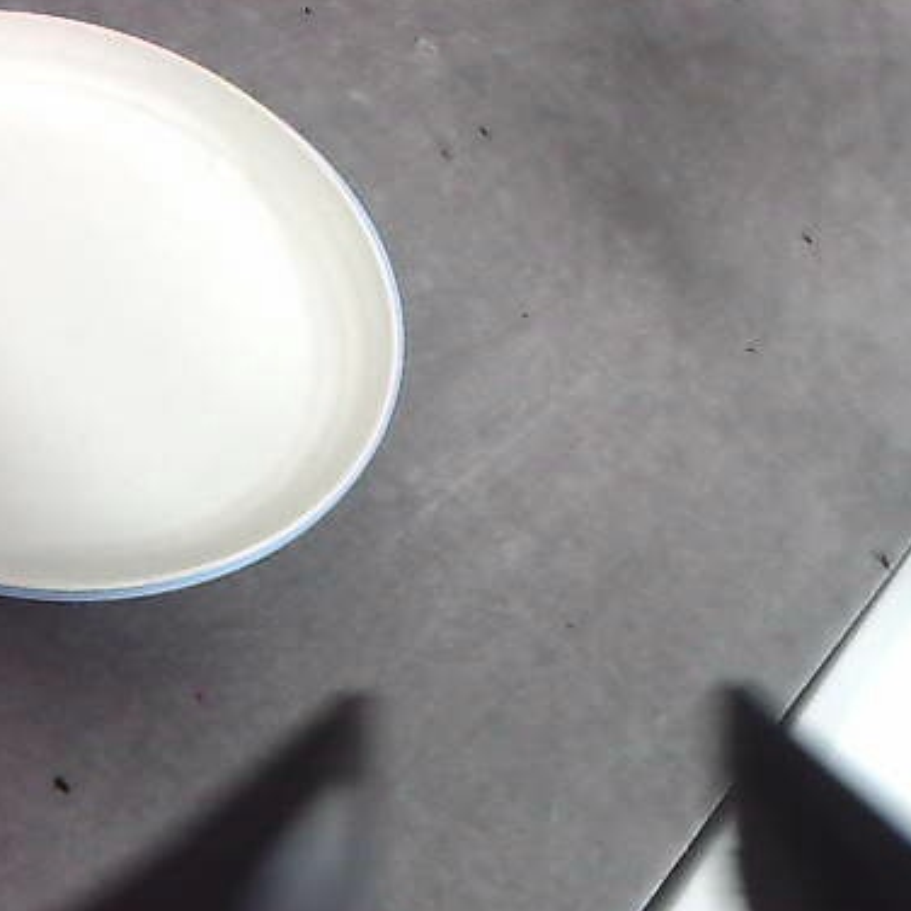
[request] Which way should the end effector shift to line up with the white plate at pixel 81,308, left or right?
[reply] left
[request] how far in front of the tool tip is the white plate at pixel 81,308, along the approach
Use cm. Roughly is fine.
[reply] approximately 21 centimetres
